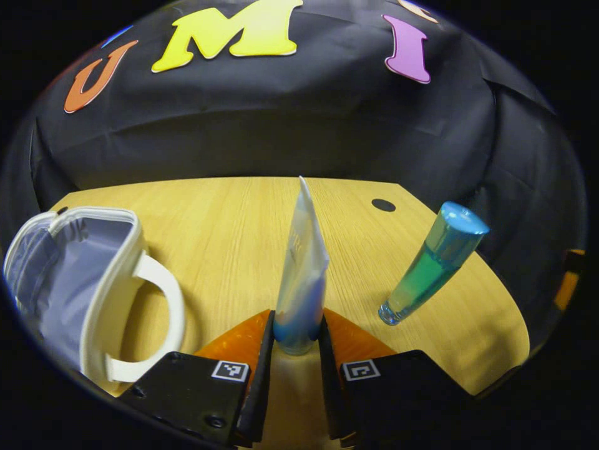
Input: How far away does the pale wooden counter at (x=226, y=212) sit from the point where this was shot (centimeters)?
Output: 31.1 cm
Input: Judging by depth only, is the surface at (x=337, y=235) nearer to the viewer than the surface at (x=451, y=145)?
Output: yes
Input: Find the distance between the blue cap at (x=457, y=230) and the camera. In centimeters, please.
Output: 8.9 cm
